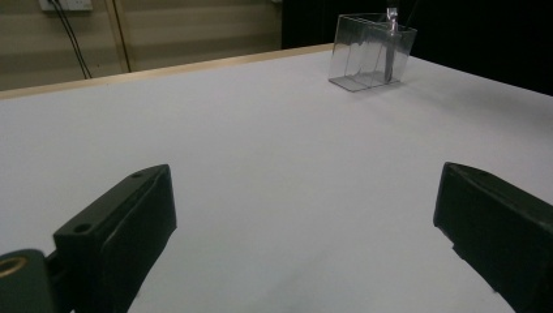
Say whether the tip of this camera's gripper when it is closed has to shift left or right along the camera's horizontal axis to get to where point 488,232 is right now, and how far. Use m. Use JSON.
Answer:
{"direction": "right", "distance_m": 0.044}

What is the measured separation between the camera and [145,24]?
4.401 feet

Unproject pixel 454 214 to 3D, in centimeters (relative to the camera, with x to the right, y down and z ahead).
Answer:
(5.4, 1.7, 8.4)

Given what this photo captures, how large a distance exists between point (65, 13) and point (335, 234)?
1426 mm

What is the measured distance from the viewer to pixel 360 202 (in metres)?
0.239

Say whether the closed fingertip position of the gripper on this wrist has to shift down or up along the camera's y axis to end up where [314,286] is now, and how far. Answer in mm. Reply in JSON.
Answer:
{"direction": "down", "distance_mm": 74}

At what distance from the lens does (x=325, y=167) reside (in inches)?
10.85

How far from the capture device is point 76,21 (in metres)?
1.162

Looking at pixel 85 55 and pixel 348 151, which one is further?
pixel 85 55

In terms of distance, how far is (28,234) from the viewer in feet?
0.622

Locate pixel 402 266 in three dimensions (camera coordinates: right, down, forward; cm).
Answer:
(8.6, 7.5, 19.1)

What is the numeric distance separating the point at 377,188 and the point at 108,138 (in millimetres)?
268

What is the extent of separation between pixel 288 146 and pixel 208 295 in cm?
17.3

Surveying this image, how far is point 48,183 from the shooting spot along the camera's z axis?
0.229 meters

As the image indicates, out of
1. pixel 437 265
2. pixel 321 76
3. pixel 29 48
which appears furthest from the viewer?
pixel 29 48

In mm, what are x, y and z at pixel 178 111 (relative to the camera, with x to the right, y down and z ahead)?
(-119, -54, 343)

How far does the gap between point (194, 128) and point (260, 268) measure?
0.612ft

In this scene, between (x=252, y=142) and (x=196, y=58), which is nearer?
(x=252, y=142)

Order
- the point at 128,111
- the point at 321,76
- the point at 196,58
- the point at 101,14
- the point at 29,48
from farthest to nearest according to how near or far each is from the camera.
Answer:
the point at 196,58
the point at 101,14
the point at 29,48
the point at 321,76
the point at 128,111

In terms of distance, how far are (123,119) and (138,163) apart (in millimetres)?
92

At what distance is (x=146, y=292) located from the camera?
16.3cm

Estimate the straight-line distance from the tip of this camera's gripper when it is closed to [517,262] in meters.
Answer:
0.068

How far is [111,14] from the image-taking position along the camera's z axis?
123.0 centimetres

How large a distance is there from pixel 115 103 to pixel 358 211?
311 millimetres

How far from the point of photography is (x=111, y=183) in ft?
0.771

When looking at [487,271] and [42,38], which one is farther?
[42,38]

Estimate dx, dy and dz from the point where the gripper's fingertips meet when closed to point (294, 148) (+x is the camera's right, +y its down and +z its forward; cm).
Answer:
(0.9, -1.5, 18.8)
